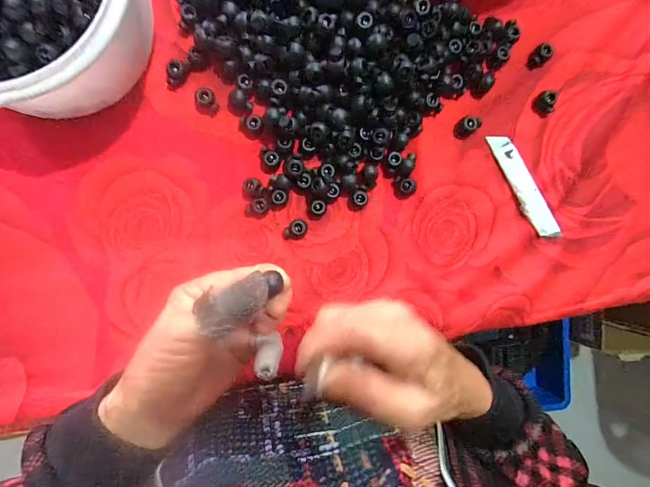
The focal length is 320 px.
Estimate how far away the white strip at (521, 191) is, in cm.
28.2
